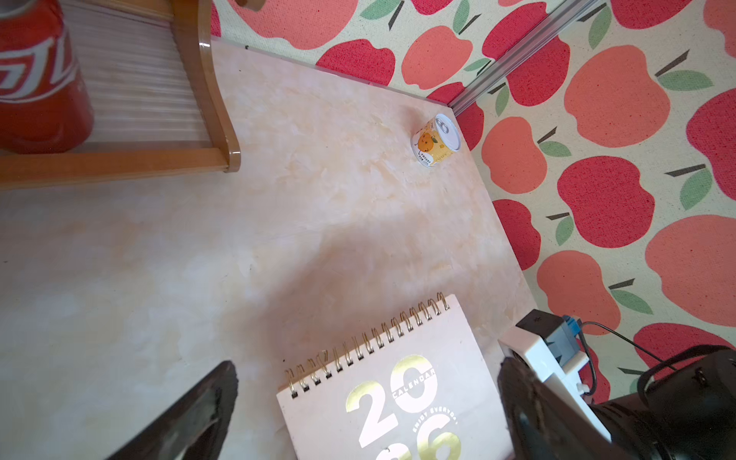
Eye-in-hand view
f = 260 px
Question: Tell me how much farther the gripper must advance to line up with the red can.
Answer: ~12.0 cm

Question: left or right to line up w/ the red can?
Answer: left

Question: In the gripper's frame, where vertically is the red can compared with the gripper's line of pointing?
Answer: 6.9 cm up

